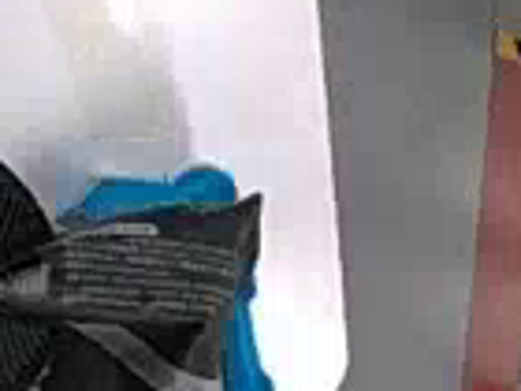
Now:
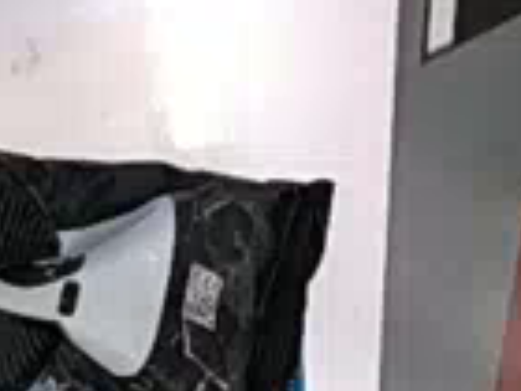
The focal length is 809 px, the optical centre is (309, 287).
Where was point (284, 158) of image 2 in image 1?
[195, 0]
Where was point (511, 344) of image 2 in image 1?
[488, 198]
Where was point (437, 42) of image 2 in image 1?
out of view
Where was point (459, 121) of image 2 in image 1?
out of view
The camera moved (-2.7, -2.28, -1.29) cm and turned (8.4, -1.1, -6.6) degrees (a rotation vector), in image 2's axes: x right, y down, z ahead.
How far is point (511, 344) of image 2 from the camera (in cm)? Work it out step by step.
In image 1: (488, 198)
Lens distortion: small
Corrected for the turn = (488, 198) rotated by (-8.4, 1.1, 6.6) degrees = (506, 339)
Parallax in x = 506 − 511 = -5 px, too small to triangulate
Depth by eye ≈ 325.1 cm
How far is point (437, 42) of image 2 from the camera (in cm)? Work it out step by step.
In image 1: out of view, so can't triangulate
Depth by eye ≈ 195.7 cm
